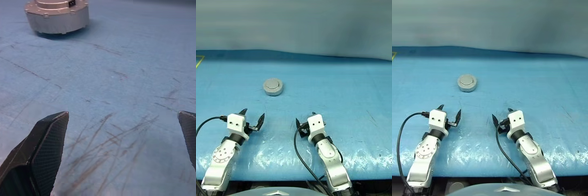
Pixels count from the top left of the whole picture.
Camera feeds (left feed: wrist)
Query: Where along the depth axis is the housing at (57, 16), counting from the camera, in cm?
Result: 22.2 centimetres from the camera.
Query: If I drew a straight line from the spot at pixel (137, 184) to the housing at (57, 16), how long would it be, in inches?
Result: I get 8.7 inches.
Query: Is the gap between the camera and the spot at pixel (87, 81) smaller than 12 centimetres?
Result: no
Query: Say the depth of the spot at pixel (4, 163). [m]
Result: 0.061 metres, roughly.
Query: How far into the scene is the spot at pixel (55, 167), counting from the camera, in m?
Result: Roughly 0.081 metres.
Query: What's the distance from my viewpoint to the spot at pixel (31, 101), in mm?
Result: That's 152 millimetres.
